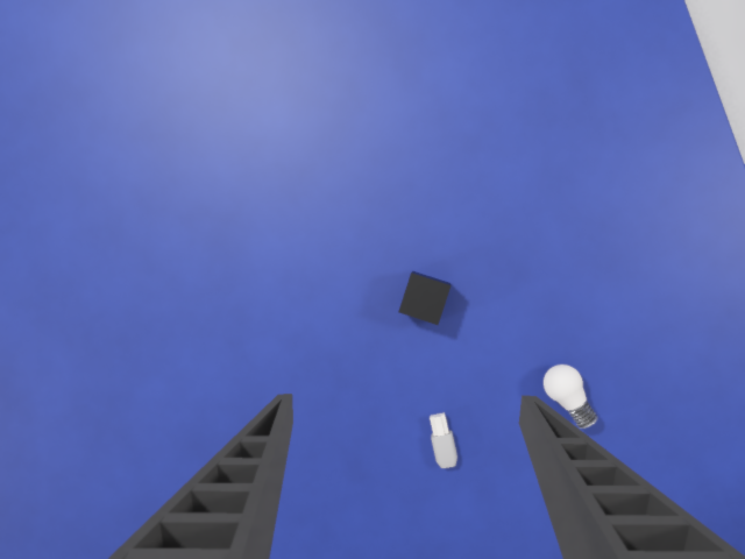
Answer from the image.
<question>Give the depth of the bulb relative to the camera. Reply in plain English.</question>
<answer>The bulb sits about 45.0 centimeters away.</answer>
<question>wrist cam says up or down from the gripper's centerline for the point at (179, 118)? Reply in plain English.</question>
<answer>Move up in the image.</answer>
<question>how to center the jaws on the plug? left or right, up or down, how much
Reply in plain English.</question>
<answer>Move 4.6 centimeters right and 19.2 centimeters down to align with the plug.</answer>
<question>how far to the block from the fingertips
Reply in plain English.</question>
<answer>My estimate: 29.3 centimeters.</answer>
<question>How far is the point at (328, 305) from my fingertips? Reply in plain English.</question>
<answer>It measures 33.4 centimeters.</answer>
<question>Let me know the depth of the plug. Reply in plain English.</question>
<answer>I'd estimate 47.7 centimeters.</answer>
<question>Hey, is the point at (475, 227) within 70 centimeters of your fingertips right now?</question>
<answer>yes</answer>
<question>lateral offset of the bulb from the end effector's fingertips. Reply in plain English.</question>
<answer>13.6 centimeters right, approximately.</answer>
